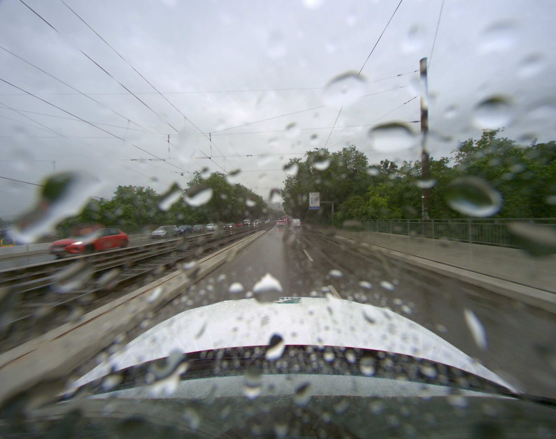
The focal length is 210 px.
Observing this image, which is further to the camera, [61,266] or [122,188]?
[122,188]

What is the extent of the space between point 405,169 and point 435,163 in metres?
3.68

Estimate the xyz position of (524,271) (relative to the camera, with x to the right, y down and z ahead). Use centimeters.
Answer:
(572, 124, 490)

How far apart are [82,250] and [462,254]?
59.3ft

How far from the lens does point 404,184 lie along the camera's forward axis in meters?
25.0

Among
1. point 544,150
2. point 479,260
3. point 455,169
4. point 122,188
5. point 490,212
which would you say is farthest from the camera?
point 122,188

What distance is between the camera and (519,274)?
4701 millimetres

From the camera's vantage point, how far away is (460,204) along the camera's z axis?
19.0m

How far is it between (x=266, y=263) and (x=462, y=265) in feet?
18.8

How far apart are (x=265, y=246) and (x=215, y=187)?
46.8 meters

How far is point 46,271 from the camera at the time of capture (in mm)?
6885

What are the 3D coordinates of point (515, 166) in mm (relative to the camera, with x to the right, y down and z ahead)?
(22562, -4891, 20046)

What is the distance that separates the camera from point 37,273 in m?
6.54

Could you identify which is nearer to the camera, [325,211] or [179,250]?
[179,250]

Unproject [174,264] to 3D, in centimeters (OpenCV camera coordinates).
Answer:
(-353, 151, 686)

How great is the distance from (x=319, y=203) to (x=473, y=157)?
21495 millimetres

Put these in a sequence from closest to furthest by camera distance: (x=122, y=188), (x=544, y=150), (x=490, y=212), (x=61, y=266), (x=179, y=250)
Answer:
(x=61, y=266), (x=179, y=250), (x=490, y=212), (x=544, y=150), (x=122, y=188)

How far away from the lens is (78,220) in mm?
27077

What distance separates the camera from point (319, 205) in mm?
38454

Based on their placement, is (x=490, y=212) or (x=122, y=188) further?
(x=122, y=188)

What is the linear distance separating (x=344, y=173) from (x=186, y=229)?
28828mm

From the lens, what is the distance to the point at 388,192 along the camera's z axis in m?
26.5

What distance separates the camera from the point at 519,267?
5.28 m
